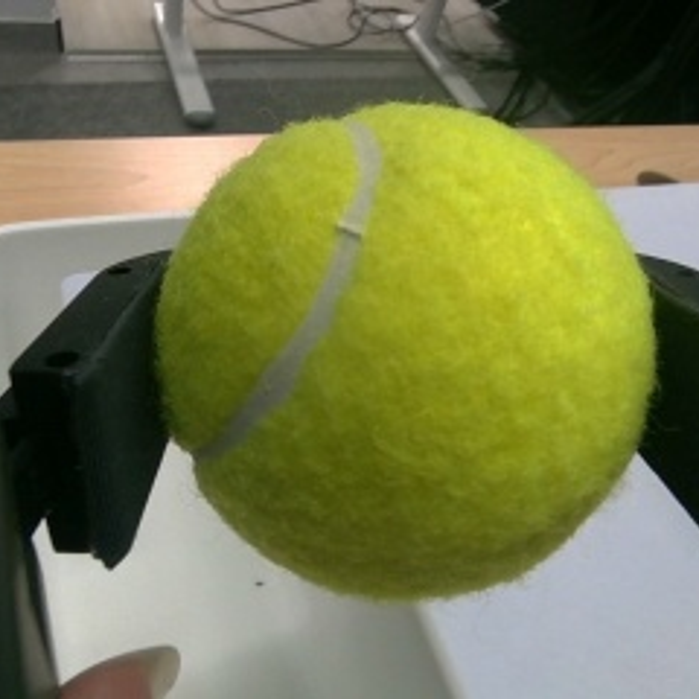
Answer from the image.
The span of the yellow-green tennis ball from edge to edge is 6 cm.
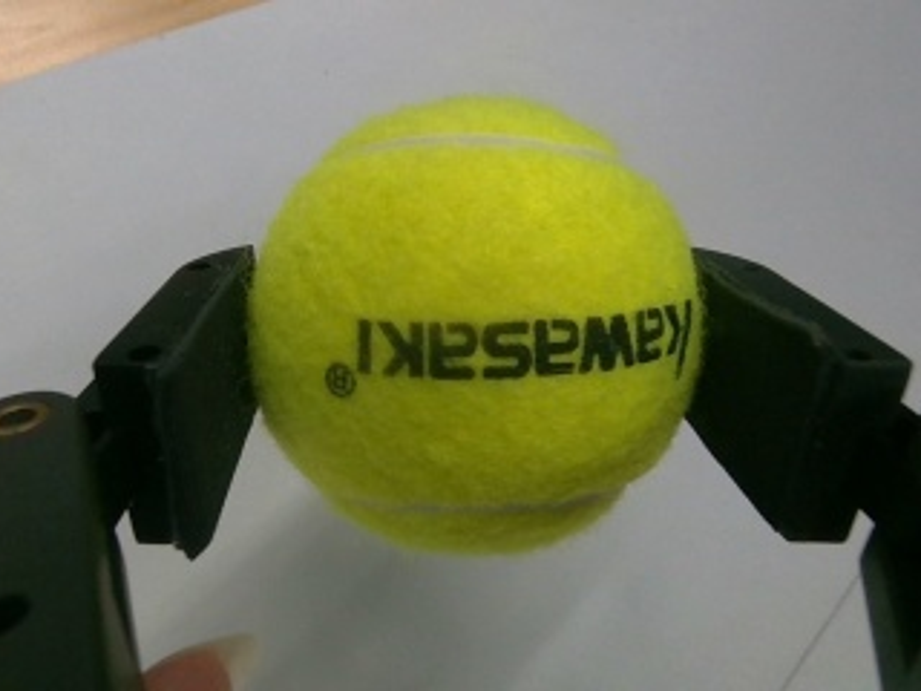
The span of the tennis ball from edge to edge is 5 cm.
